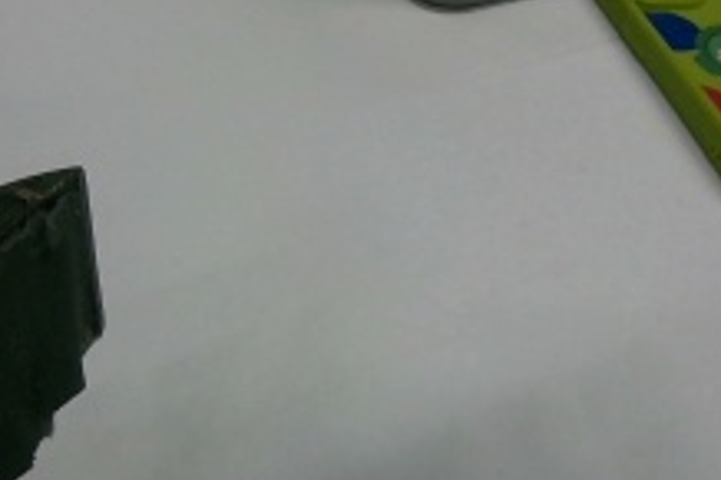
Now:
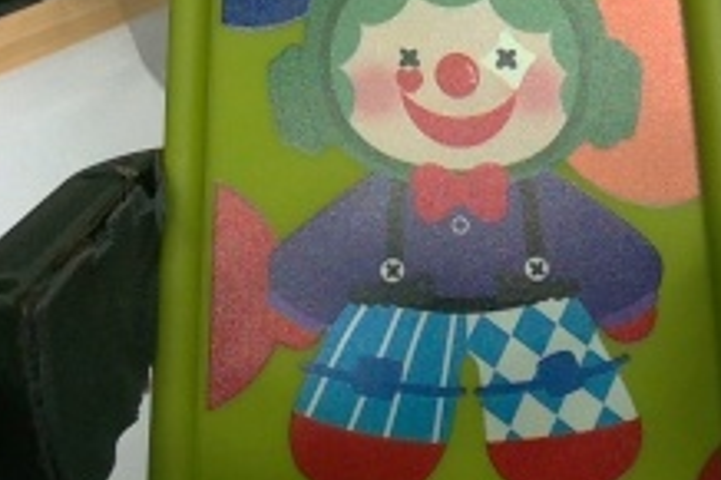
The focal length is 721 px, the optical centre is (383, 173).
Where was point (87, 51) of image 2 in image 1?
out of view
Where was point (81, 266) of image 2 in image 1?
on the gripper
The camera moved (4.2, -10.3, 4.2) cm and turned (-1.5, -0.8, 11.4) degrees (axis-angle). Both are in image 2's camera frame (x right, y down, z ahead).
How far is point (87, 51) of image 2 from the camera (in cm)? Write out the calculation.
Match in image 1: out of view, so can't triangulate
Estimated depth ≈ 36.0 cm
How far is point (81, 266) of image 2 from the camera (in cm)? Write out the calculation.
Match in image 1: it moves with the camera, so can't triangulate
Estimated depth ≈ 6.9 cm
